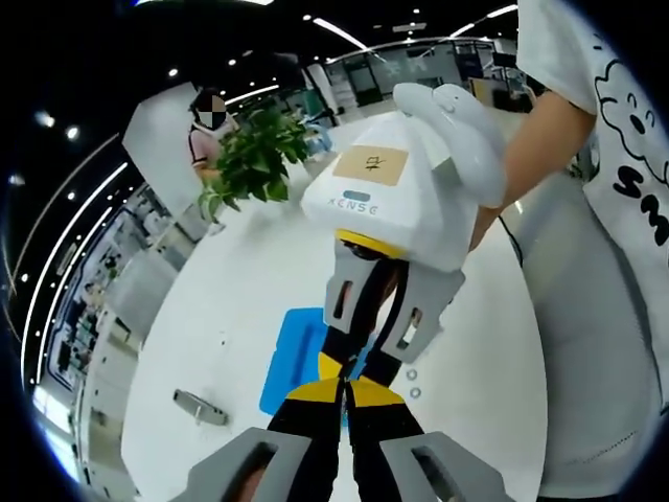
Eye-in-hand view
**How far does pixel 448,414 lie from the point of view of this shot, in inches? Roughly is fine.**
8

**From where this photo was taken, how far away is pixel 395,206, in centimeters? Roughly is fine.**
6

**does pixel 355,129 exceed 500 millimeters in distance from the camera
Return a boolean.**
true

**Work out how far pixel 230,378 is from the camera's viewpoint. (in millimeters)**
363

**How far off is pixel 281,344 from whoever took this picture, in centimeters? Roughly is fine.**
31

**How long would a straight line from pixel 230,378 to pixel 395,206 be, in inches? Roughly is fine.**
18

